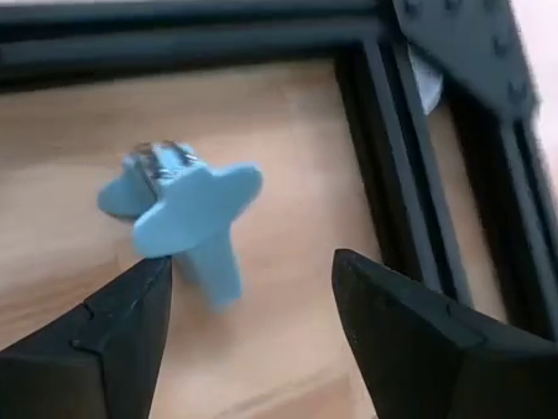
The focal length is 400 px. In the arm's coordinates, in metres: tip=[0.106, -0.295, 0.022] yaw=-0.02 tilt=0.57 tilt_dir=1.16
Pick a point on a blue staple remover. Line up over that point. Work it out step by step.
Blue staple remover: pixel (182, 208)
Spot straight below the gripper: (241, 263)
Gap right in the image ≈ -0.021 m
Gap up in the image ≈ 0.016 m
Image right, in the arm's axes = (cos(yaw), sin(yaw)) = (cos(-0.02), sin(-0.02)) = (1.000, -0.020)
Image up, in the arm's axes = (-sin(yaw), cos(yaw)) = (0.020, 1.000)
Move = gap right × image right + gap up × image up = -0.021 × (1.000, -0.020) + 0.016 × (0.020, 1.000) = (-0.021, 0.016) m
Goal = tip + move = (0.106, -0.295) + (-0.021, 0.016) = (0.085, -0.279) m
Length of the move = √((-0.021)² + 0.016²) = 0.026 m
Lined up before moving (within 0.02 m)? 0.026 ≥ 0.02, so no
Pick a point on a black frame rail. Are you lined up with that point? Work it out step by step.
Black frame rail: pixel (436, 196)
Spot straight below the gripper: (241, 263)
Gap right in the image ≈ 0.074 m
Gap up in the image ≈ 0.024 m
Image right, in the arm's axes = (cos(yaw), sin(yaw)) = (cos(-0.02), sin(-0.02)) = (1.000, -0.020)
Image up, in the arm's axes = (-sin(yaw), cos(yaw)) = (0.020, 1.000)
Move = gap right × image right + gap up × image up = 0.074 × (1.000, -0.020) + 0.024 × (0.020, 1.000) = (0.074, 0.023) m
Goal = tip + move = (0.106, -0.295) + (0.074, 0.023) = (0.180, -0.272) m
Length of the move = √(0.074² + 0.023²) = 0.077 m
Lined up (within 0.02 m)? 0.077 ≥ 0.02, so no
